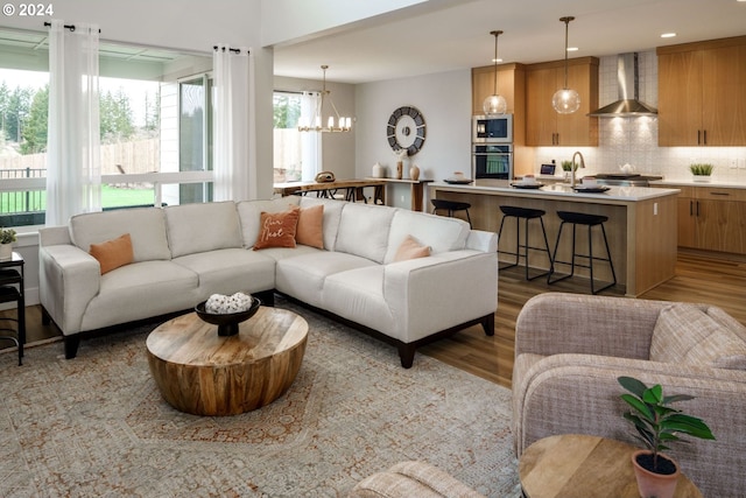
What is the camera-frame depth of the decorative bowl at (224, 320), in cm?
311.3
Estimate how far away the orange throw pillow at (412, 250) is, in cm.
408.2
